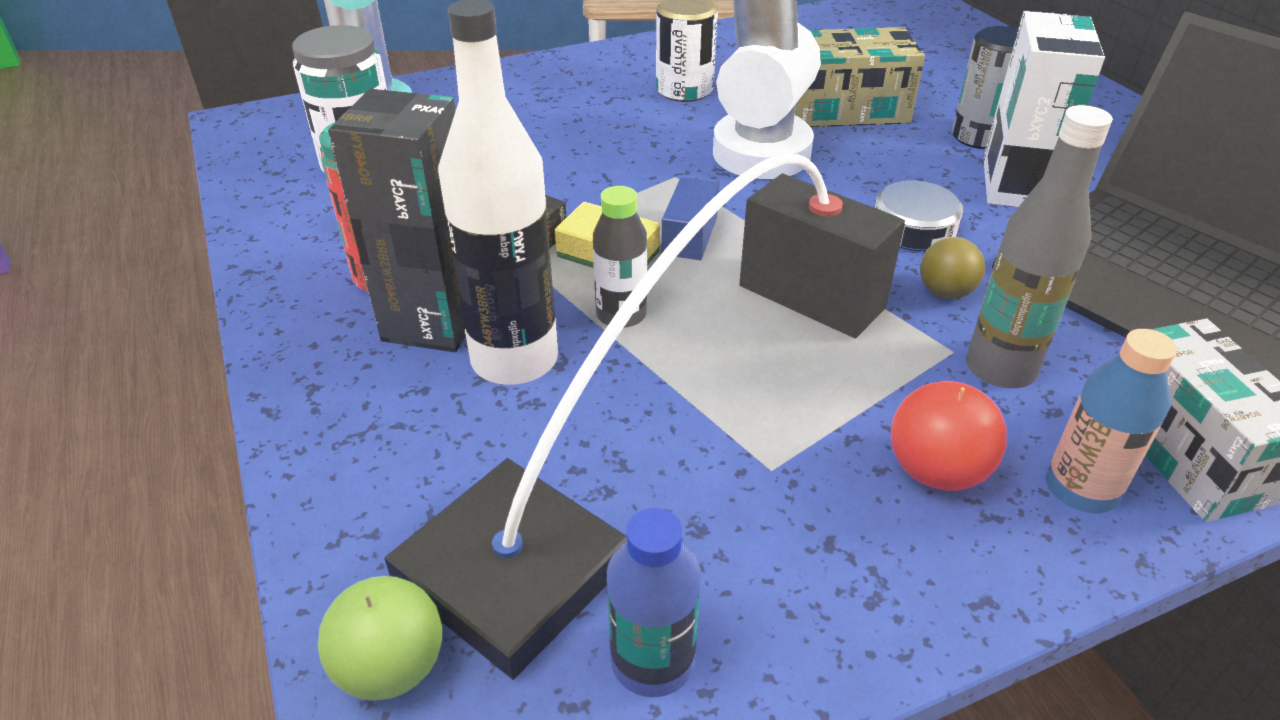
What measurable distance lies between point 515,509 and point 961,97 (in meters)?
0.770

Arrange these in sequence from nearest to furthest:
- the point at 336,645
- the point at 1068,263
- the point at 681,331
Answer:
the point at 336,645 → the point at 1068,263 → the point at 681,331

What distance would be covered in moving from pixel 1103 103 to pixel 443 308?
887 millimetres

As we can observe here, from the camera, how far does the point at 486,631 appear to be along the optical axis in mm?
559

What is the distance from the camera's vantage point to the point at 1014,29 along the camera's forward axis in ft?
3.349

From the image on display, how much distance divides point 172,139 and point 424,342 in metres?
2.525

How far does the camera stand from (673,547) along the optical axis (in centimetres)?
48.5

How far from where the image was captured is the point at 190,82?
3175 millimetres

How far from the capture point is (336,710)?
0.553 meters

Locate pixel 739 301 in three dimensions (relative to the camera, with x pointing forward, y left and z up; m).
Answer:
(0.852, -0.093, 0.054)

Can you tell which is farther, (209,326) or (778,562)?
(209,326)

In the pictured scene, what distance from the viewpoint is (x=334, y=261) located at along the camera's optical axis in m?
0.902

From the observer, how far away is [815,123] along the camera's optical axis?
43.45 inches

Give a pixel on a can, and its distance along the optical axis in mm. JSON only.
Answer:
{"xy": [922, 212], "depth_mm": 901}

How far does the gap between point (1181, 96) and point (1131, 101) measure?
27.2cm

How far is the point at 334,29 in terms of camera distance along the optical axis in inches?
38.12

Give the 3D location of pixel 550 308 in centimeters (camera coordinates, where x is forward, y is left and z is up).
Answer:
(74.9, 7.3, 4.2)
